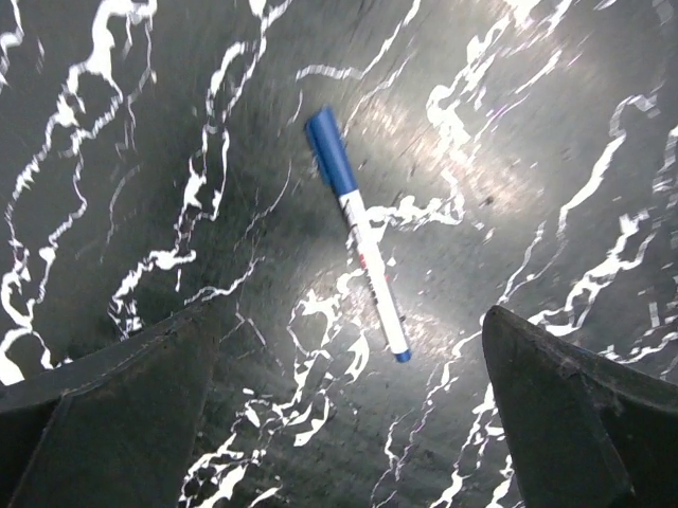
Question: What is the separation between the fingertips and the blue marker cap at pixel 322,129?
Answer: 4.2 in

